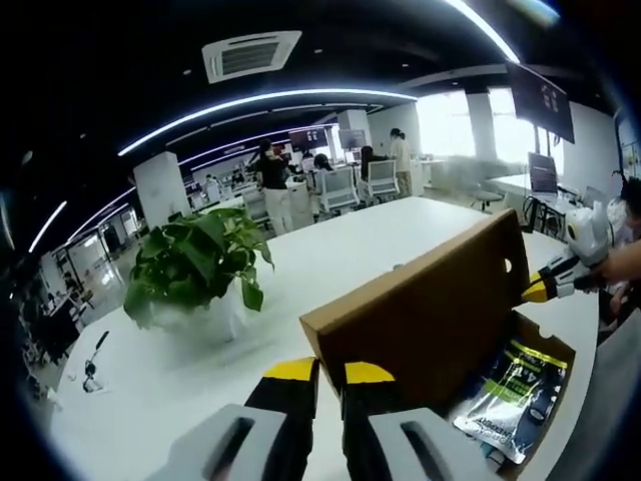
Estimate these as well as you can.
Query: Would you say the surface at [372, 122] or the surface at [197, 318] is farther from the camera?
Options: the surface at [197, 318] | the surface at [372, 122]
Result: the surface at [372, 122]
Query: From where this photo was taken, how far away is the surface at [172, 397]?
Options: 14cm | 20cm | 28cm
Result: 28cm
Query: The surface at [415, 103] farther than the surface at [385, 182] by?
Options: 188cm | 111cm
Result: 111cm
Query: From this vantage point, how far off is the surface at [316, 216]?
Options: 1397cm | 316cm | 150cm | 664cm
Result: 316cm
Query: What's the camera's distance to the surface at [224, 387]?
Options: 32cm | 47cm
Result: 32cm
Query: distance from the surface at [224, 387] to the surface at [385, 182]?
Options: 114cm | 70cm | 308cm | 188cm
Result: 308cm
